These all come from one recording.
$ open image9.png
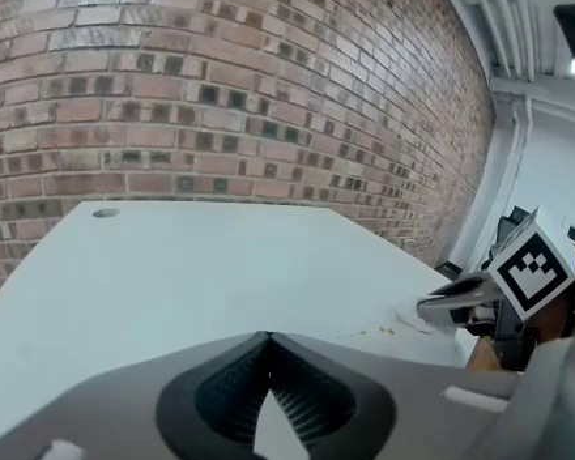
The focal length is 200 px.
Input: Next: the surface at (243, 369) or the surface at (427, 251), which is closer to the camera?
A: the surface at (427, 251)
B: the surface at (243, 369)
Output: B
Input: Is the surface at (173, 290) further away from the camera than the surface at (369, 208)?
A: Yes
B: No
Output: B
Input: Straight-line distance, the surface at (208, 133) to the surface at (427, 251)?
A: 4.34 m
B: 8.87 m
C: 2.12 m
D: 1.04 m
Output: C
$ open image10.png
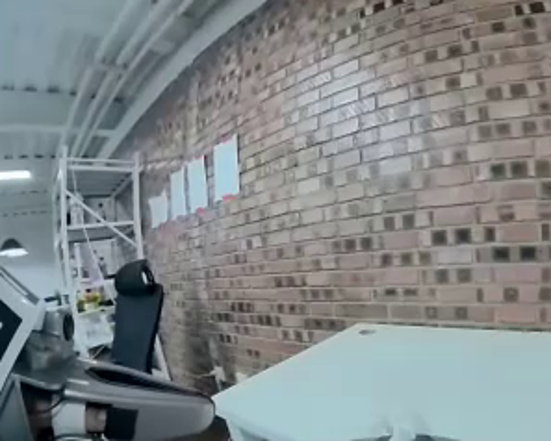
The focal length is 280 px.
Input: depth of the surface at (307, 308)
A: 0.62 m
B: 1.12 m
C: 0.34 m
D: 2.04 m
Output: B
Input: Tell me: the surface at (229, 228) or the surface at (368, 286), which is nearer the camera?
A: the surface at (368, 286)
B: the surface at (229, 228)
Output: A
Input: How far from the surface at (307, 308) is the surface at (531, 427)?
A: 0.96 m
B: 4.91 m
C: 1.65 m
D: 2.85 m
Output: A
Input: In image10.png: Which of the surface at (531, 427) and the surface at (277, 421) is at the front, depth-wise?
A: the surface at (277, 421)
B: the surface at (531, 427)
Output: B
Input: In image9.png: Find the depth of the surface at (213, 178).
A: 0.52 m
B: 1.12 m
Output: A
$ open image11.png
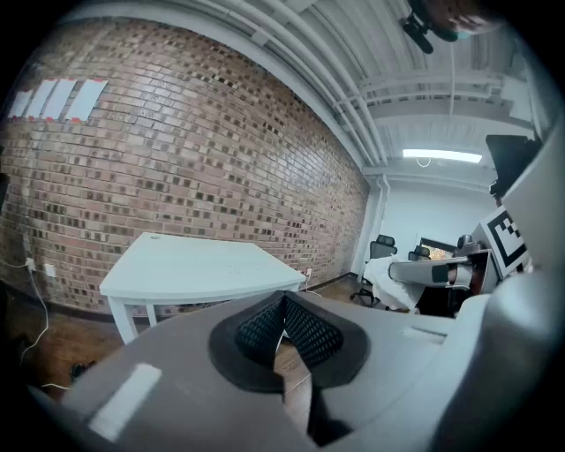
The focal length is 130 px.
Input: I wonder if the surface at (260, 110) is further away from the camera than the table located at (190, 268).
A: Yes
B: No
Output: A
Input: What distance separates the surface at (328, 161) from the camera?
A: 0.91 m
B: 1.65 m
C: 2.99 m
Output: B
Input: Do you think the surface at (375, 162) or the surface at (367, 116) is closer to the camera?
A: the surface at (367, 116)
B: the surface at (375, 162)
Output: A
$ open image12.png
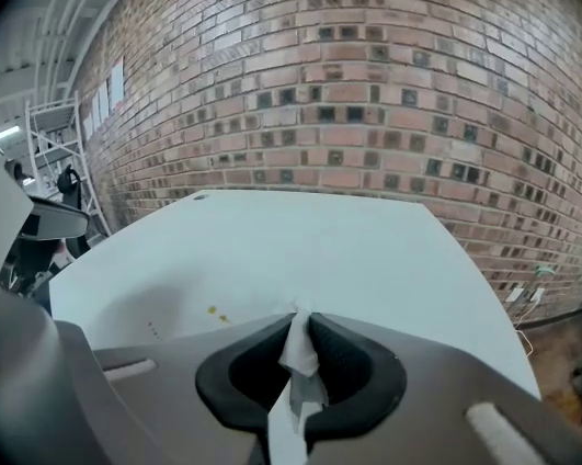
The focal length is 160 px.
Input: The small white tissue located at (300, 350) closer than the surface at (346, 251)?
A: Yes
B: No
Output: A
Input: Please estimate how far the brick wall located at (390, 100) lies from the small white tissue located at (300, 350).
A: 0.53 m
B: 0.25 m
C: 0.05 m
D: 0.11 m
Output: A
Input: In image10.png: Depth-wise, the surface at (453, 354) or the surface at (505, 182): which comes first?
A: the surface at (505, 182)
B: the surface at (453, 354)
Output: B
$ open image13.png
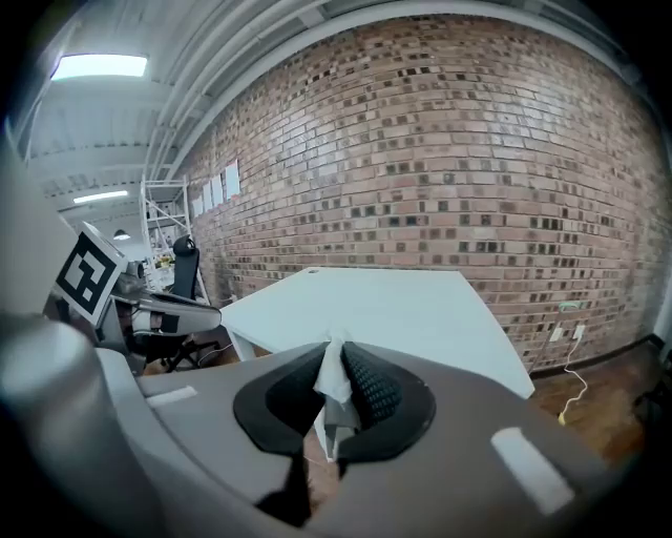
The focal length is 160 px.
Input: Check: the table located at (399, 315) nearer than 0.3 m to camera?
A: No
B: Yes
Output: A
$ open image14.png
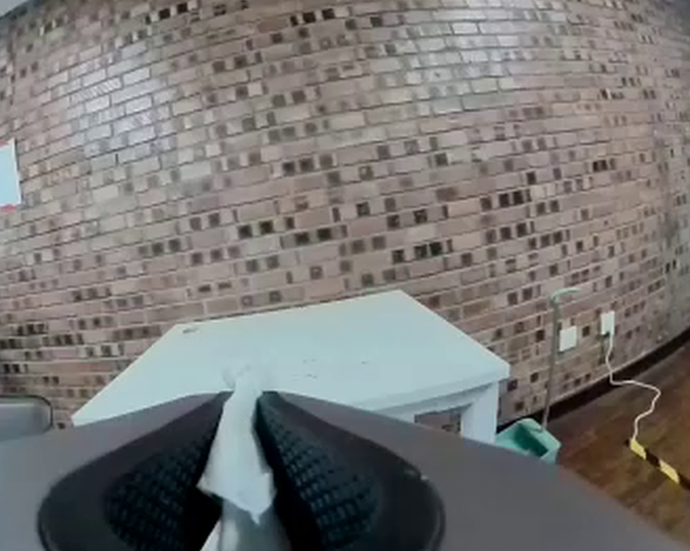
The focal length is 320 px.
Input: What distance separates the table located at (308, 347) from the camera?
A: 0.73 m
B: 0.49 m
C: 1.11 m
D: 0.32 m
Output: A
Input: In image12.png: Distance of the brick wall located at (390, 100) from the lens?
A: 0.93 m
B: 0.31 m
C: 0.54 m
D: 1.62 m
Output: B
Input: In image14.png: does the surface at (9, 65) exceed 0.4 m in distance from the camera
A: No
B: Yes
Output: B
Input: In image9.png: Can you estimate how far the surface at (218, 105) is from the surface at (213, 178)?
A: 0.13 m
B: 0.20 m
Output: B
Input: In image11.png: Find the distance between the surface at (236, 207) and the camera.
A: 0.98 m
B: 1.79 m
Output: A
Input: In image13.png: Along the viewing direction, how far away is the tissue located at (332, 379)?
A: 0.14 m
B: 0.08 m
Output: B
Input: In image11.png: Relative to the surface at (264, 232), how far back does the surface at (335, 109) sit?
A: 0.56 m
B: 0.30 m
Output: B
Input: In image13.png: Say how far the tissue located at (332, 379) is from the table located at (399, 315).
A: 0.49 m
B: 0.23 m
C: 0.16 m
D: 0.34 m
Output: D
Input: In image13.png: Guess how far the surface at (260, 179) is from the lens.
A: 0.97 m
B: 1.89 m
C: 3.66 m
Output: A
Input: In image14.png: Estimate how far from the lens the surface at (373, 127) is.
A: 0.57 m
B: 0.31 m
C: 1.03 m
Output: C
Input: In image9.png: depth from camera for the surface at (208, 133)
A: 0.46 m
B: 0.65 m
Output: A
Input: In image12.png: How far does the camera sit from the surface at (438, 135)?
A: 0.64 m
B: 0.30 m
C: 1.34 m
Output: B
